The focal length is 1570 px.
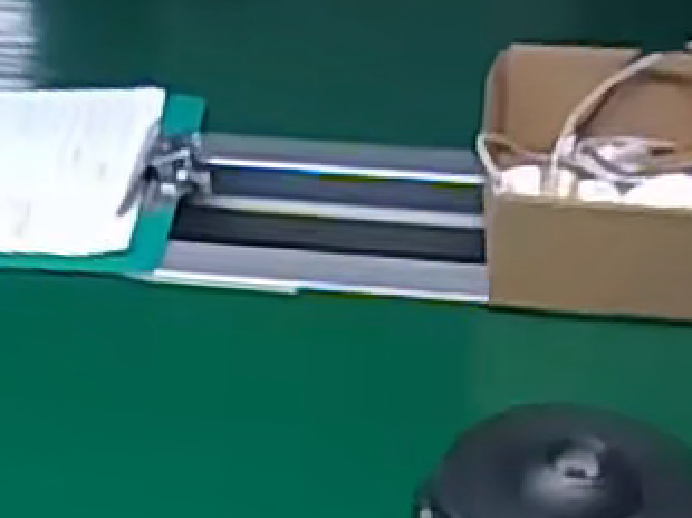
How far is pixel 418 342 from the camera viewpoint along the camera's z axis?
0.901m

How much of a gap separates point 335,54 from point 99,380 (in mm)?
627

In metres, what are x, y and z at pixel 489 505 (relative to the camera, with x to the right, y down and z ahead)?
(0.054, 0.092, 0.589)

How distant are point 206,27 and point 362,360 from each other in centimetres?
57.9

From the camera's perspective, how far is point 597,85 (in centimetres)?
96.7

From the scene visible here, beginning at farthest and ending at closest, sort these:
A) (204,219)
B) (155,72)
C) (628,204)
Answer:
(155,72), (204,219), (628,204)

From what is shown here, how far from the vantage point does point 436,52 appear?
4.766 feet

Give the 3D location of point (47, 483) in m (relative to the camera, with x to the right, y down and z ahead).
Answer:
(-0.169, 0.127, 0.876)

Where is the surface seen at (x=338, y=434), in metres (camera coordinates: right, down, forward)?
(-0.004, 0.100, 0.899)

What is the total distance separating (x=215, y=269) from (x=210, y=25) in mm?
545

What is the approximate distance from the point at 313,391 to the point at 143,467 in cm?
10.6

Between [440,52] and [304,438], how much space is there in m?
0.634

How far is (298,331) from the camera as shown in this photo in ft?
2.938

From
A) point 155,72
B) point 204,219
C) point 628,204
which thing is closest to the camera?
point 628,204

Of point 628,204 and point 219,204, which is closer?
point 628,204

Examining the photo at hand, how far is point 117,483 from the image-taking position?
88.3cm

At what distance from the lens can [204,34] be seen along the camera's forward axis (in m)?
1.400

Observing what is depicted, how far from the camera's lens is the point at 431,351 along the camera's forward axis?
90.3cm

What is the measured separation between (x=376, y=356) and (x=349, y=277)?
48 mm

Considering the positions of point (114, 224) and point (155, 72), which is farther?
point (155, 72)

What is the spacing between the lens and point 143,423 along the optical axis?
0.883 meters

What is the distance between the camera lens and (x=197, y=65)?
1.407 metres

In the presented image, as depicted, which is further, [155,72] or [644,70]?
[155,72]
